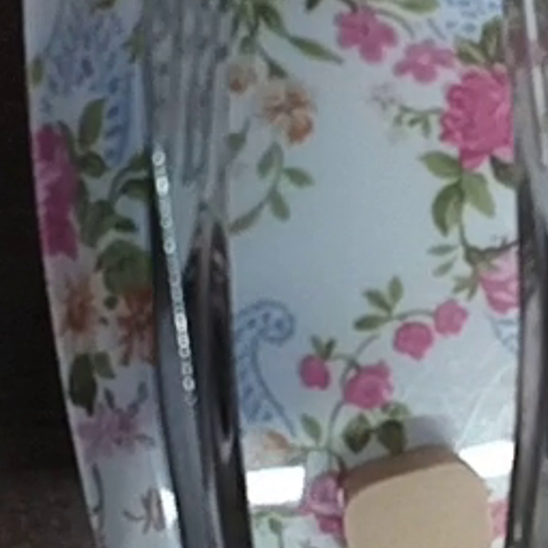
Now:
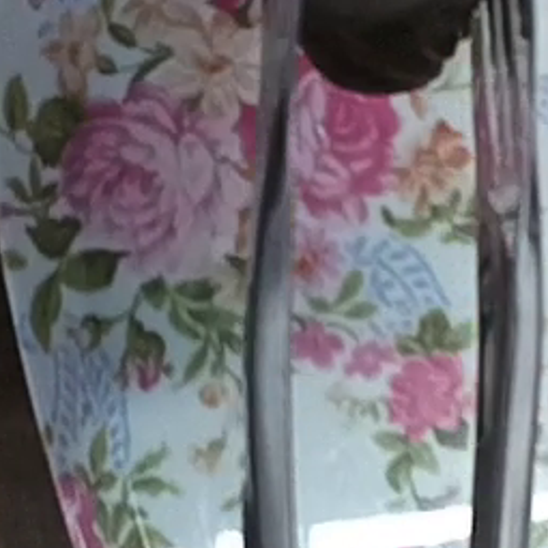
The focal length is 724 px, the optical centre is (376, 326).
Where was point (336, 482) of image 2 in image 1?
[374, 208]
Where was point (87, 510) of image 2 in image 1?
[65, 185]
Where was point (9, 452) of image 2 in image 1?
out of view
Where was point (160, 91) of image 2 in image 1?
out of view
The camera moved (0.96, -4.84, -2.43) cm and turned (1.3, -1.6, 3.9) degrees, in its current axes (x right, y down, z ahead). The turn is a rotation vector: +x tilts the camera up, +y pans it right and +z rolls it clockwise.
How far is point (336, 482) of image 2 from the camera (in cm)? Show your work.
Same point in image 1: (374, 208)
Lens distortion: small
Corrected for the turn = (374, 208) rotated by (-1.3, 1.6, -3.9) degrees = (387, 224)
Parallax in y = 224 - 482 = -258 px
Pixels from centre = 224 - 326 = -102 px
Depth = (focal length × move down - pixels from centre × move ahead) / parallax = (724 × (-4.84) - (-102) × (-2.43)) / (-258) = (-3504.16 - 247.86) / (-258) = -3752.02 / (-258) = 14.5 cm
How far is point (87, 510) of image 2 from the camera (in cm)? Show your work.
Same point in image 1: (65, 185)
Lens distortion: too large to triangulate
Estimated depth ≈ 12.2 cm
